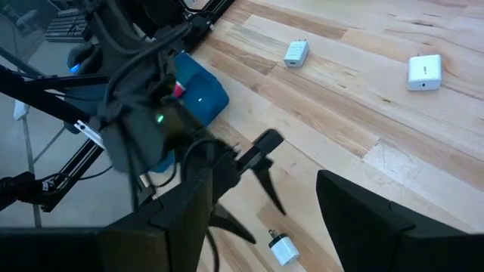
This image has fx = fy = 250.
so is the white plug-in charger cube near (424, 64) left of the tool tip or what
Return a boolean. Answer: false
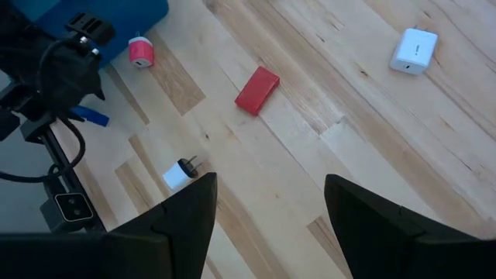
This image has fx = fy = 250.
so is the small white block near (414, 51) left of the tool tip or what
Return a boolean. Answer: false
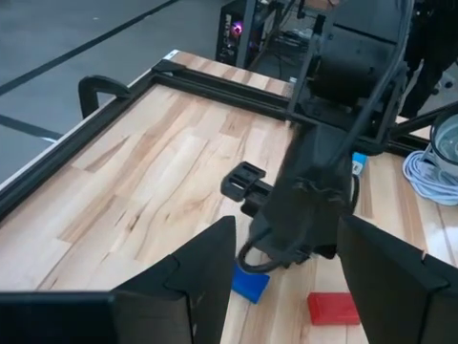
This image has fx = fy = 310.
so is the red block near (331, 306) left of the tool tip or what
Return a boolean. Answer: false
